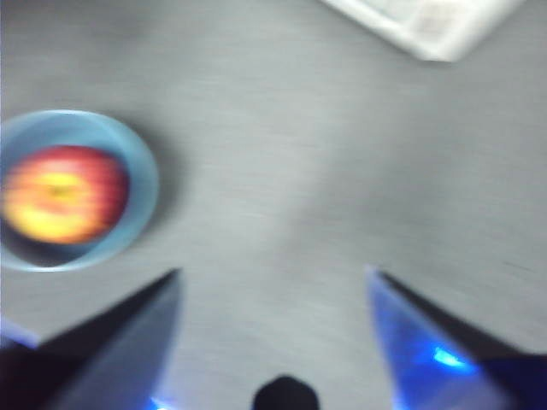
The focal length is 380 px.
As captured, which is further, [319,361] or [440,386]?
[319,361]

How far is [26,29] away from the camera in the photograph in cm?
35.3

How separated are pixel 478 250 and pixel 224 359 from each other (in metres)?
0.261

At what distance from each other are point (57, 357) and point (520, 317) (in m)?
0.419

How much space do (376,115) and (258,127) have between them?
0.121 meters

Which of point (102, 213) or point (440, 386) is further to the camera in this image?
point (102, 213)

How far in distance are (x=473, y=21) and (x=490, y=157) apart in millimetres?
144

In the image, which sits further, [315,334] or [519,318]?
[519,318]

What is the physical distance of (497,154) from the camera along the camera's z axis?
15.81 inches

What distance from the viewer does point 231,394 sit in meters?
0.323

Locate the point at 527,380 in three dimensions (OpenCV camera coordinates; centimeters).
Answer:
(4.1, 2.9, 6.4)

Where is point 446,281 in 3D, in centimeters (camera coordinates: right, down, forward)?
(15.9, 7.4, 37.0)

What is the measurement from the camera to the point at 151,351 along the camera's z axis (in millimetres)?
103

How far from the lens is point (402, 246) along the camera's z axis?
369mm

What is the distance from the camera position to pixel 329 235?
0.360m

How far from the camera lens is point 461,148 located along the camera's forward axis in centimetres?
39.7

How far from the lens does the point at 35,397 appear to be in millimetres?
61
